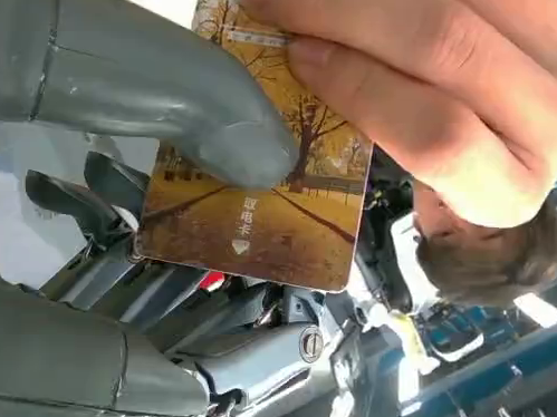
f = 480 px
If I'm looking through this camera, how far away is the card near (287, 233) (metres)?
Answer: Close to 0.121 m.
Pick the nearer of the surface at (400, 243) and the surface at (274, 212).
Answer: It's the surface at (274, 212).
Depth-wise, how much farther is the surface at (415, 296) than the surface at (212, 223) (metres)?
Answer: Around 1.834 m deeper.
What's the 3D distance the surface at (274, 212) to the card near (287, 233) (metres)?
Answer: ~0.006 m
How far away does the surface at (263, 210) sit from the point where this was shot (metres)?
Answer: I'd say 0.121 m.
